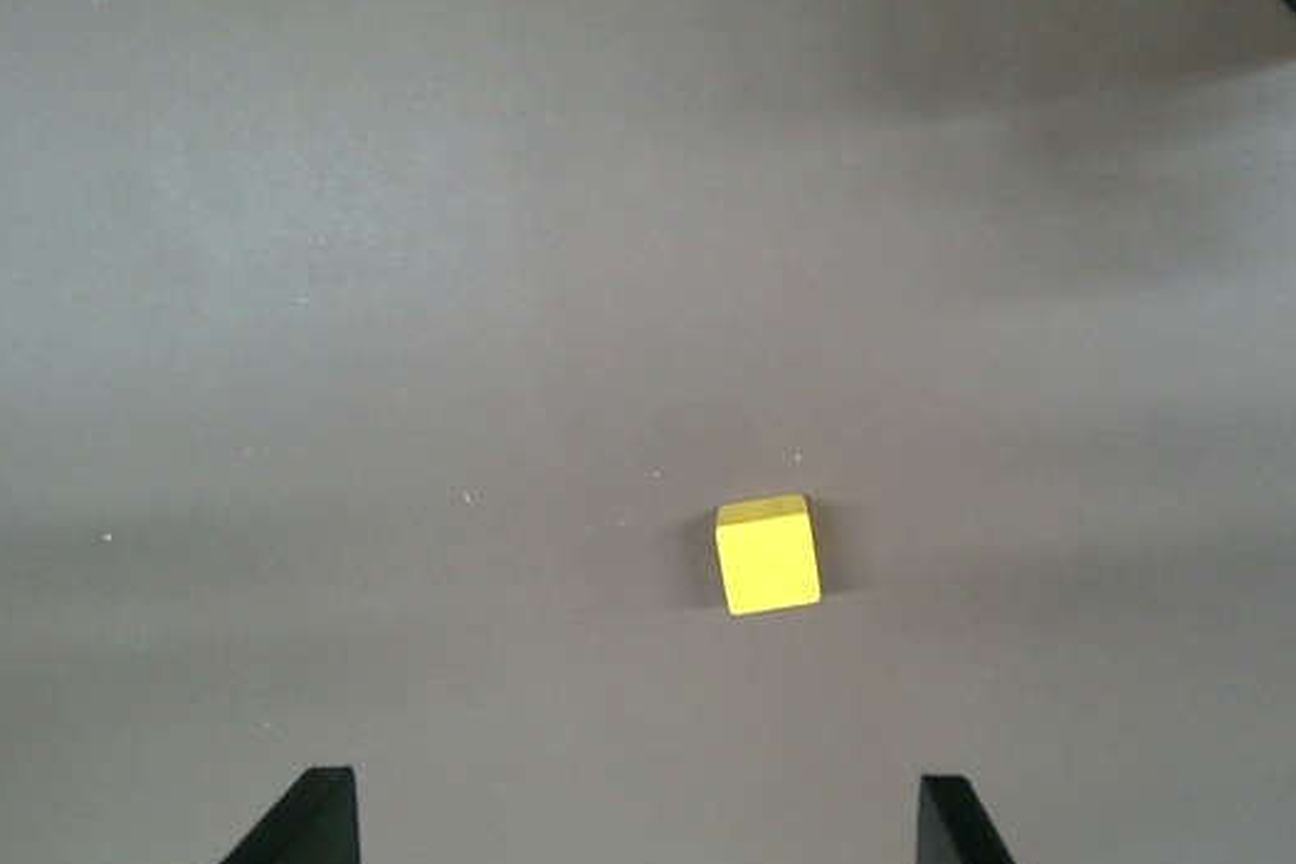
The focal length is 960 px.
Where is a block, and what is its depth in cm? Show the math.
Location: (768, 556)
Endpoints: (719, 562), (815, 547)
Size in the image = sqrt((815 - 719)**2 + (562 - 547)**2) = 97 px
Actual size ~ 5.0 cm
Depth = focal length * actual size / size in the image = 960 * 5.0 / 97 = 49.5 cm
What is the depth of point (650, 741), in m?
0.571
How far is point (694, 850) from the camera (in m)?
0.583
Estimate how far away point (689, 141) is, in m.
0.509
